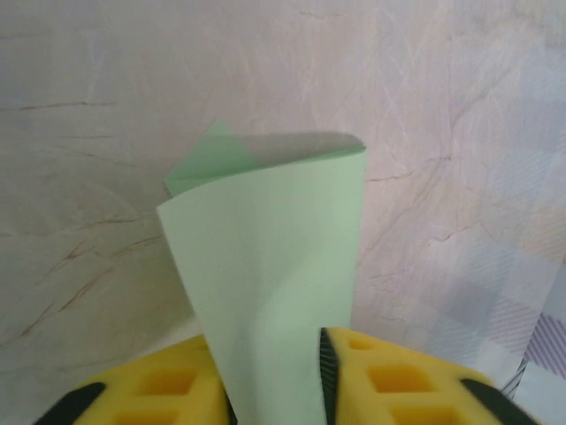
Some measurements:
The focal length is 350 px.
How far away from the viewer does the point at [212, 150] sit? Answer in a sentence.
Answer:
The point at [212, 150] is at a depth of 9.0cm.
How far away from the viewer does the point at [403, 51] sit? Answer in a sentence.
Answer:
The point at [403, 51] is at a depth of 12.9cm.
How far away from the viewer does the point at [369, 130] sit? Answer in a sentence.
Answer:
The point at [369, 130] is at a depth of 12.9cm.
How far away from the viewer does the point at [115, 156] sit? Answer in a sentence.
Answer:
The point at [115, 156] is at a depth of 7.6cm.
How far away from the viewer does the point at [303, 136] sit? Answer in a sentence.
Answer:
The point at [303, 136] is at a depth of 11.0cm.
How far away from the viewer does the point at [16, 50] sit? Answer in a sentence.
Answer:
The point at [16, 50] is at a depth of 6.0cm.
